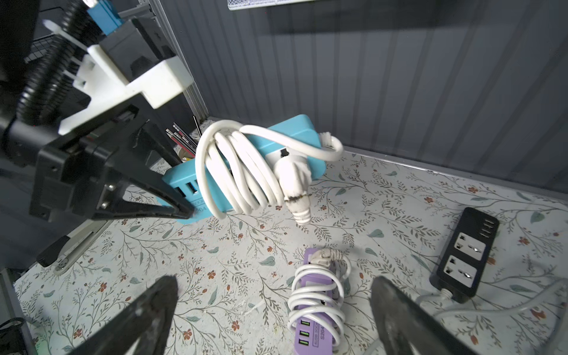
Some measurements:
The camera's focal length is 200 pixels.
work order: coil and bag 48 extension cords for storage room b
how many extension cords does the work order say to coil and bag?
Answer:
48 extension cords
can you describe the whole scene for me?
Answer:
a table with a floral print surface sits against a dark grey ribbed panel. a gripper holds up a blue power strip with a white cord wound around it, while a purple one wrapped in white cord and a black one lie on the table.
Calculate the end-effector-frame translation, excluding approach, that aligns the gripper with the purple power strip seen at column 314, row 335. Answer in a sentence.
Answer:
The end effector points straight at the purple power strip seen at column 314, row 335 after shifting 5.0 cm right and 21.0 cm down.
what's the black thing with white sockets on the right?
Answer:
a power strip
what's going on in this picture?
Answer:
a black gripper is holding a blue power strip wrapped in its white cord above a table with a floral pattern.
